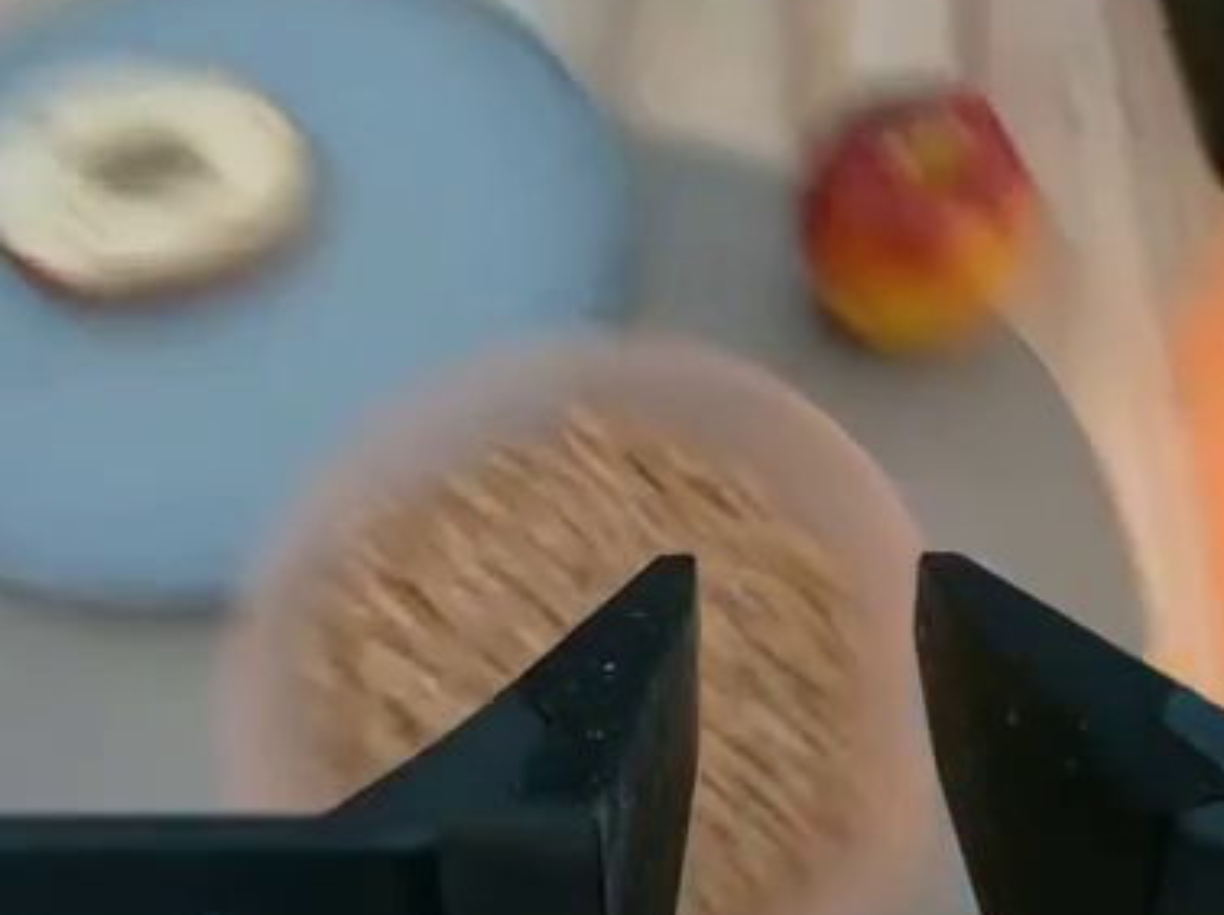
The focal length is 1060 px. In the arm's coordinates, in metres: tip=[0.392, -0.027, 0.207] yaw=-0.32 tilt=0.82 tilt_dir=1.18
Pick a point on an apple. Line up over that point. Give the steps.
Apple: pixel (917, 199)
Where the gripper would land: (706, 807)
Error right in the picture ≈ 0.056 m
Error up in the picture ≈ 0.158 m
Picture right, in the arm's axes = (cos(yaw), sin(yaw)) = (cos(-0.32), sin(-0.32)) = (0.949, -0.315)
Picture up, in the arm's axes = (-sin(yaw), cos(yaw)) = (0.315, 0.949)
Move = error right * picture right + error up * picture up = 0.056 * (0.949, -0.315) + 0.158 * (0.315, 0.949) = (0.103, 0.132) m
Target = tip + move = (0.392, -0.027) + (0.103, 0.132) = (0.495, 0.105) m
Distance to move = sqrt(0.103^2 + 0.132^2) = 0.167 m
Already lined up (within 0.02 m)? 0.167 >= 0.02, so no
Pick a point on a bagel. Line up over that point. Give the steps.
Bagel: pixel (131, 163)
Where the gripper would land: (706, 807)
Error right in the picture ≈ -0.201 m
Error up in the picture ≈ 0.207 m
Picture right, in the arm's axes = (cos(yaw), sin(yaw)) = (cos(-0.32), sin(-0.32)) = (0.949, -0.315)
Picture up, in the arm's axes = (-sin(yaw), cos(yaw)) = (0.315, 0.949)
Move = error right * picture right + error up * picture up = -0.201 * (0.949, -0.315) + 0.207 * (0.315, 0.949) = (-0.126, 0.260) m
Target = tip + move = (0.392, -0.027) + (-0.126, 0.260) = (0.266, 0.233) m
Distance to move = sqrt((-0.126)^2 + 0.260^2) = 0.289 m
Already lined up (within 0.02 m)? 0.289 >= 0.02, so no
